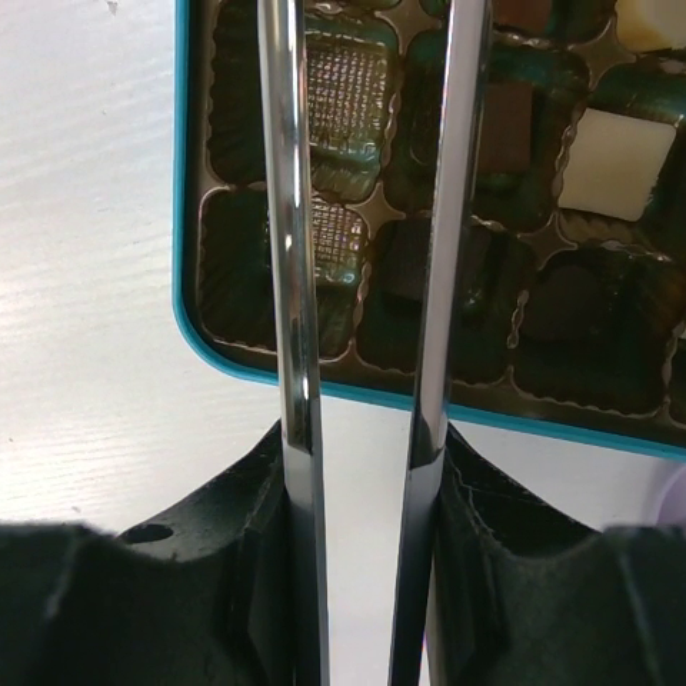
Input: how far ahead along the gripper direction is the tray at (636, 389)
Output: 0.017 meters
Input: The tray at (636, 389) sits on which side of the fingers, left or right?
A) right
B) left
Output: A)
